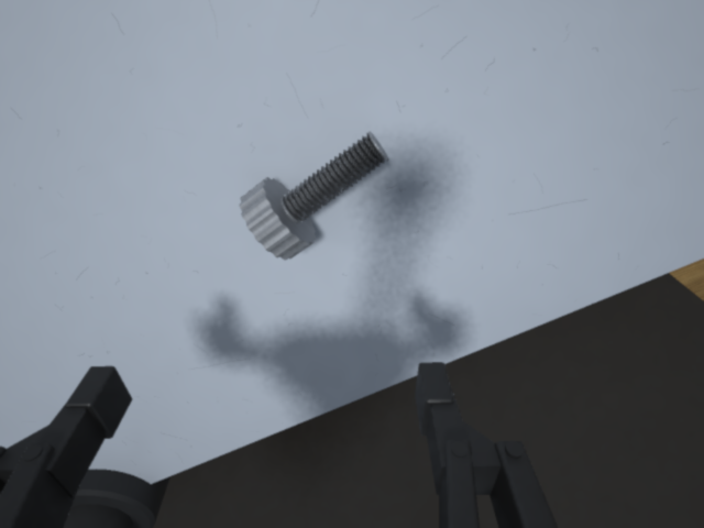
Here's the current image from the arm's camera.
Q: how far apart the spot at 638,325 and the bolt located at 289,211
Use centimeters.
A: 62.2
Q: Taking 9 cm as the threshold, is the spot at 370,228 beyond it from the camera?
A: Yes
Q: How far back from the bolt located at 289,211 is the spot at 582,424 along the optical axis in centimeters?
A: 34.8
